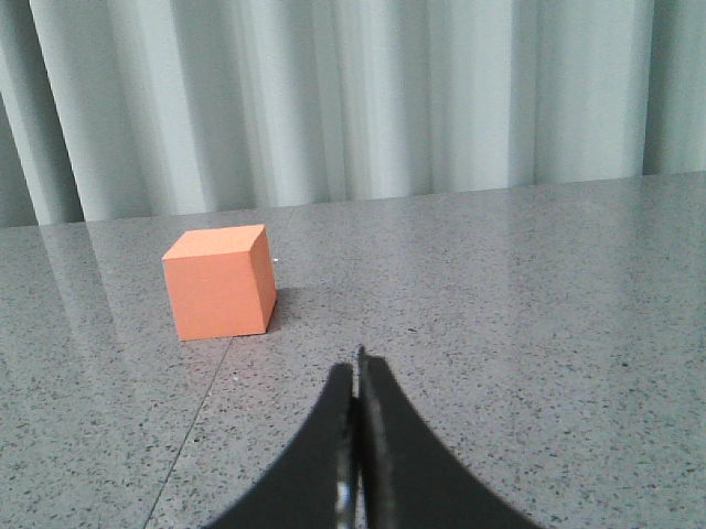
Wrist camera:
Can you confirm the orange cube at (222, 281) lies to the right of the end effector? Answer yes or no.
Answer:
No
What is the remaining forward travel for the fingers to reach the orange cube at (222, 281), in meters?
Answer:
0.238 m ahead.
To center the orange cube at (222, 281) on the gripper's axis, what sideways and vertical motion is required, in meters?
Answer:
Move the gripper 0.091 m to the left and 0.077 m down.
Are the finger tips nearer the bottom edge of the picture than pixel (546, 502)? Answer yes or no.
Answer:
No.
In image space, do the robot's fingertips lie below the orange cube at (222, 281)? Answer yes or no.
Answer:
Yes.
